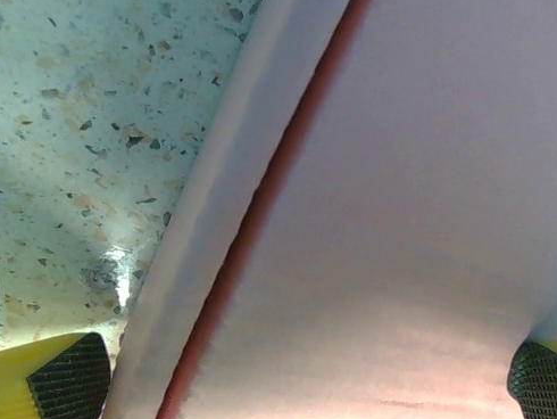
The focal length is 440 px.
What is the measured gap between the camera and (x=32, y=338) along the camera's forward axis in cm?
10.4

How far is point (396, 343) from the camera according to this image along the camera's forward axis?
0.12 metres

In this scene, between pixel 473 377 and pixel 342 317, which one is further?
pixel 473 377

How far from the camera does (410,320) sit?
114 millimetres

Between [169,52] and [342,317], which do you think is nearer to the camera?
[169,52]

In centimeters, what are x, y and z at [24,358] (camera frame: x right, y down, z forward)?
(-4.4, 2.6, 8.0)

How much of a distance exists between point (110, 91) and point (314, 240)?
5.1 cm

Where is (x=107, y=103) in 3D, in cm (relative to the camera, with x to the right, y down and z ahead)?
(-3.3, -2.1, 8.7)

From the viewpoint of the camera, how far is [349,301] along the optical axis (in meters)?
0.11

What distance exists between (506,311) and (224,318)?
0.264 feet

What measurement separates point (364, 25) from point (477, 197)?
0.168 ft

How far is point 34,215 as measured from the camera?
0.304 feet

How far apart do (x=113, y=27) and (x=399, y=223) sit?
7.2 centimetres

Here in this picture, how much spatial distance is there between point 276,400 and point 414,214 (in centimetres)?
5.7

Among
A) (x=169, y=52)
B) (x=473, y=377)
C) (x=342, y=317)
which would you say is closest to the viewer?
(x=169, y=52)

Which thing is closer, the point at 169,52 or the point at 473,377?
the point at 169,52

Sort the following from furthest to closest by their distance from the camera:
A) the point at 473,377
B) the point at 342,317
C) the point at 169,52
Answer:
the point at 473,377
the point at 342,317
the point at 169,52

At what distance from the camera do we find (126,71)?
0.09m

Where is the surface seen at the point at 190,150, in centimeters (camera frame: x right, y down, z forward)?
(-1.8, -1.2, 9.4)

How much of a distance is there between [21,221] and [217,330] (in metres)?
0.05

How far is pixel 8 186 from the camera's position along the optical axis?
0.09 meters

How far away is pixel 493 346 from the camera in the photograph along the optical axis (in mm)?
127

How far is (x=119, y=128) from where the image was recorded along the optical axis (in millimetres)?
89
